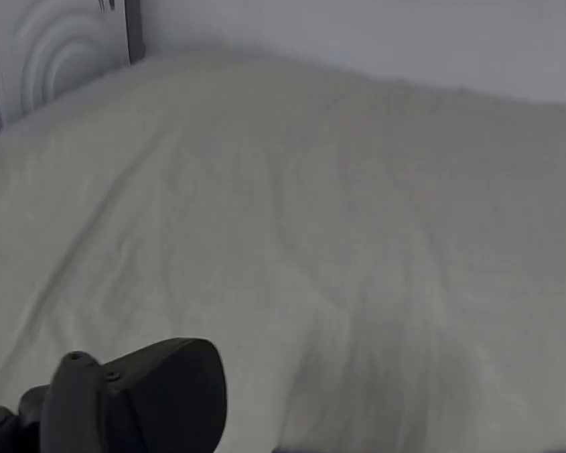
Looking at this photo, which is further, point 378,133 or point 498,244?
point 378,133

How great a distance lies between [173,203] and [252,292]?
0.20 m

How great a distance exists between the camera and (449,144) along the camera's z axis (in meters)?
0.64

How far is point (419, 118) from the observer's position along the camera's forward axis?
732 mm

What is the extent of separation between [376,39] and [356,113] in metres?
0.41

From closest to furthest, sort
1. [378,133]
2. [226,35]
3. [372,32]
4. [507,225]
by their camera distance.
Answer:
[507,225], [378,133], [372,32], [226,35]

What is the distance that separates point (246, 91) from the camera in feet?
2.79

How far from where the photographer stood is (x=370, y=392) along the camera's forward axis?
31.6 cm

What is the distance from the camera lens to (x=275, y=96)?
2.721 feet

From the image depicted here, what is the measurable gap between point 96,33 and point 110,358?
107.6 centimetres

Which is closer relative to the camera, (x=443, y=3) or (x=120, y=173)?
(x=120, y=173)

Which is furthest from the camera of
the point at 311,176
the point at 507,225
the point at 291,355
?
the point at 311,176

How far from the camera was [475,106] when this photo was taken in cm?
79.4

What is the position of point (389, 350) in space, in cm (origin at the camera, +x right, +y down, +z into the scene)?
(9.4, 12.1, 34.6)

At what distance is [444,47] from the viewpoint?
3.025 feet

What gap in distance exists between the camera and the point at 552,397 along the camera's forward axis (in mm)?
273

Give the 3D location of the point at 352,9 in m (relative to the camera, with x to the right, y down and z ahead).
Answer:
(0.170, -0.624, 0.965)

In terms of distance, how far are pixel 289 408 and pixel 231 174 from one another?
36.0 cm

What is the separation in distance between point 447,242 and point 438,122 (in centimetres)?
38.4

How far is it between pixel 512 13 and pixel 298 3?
638mm

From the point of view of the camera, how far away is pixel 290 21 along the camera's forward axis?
41.80 inches

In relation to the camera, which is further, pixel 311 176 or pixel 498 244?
pixel 311 176

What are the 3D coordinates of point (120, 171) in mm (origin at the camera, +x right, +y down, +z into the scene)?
(-266, -76, 592)
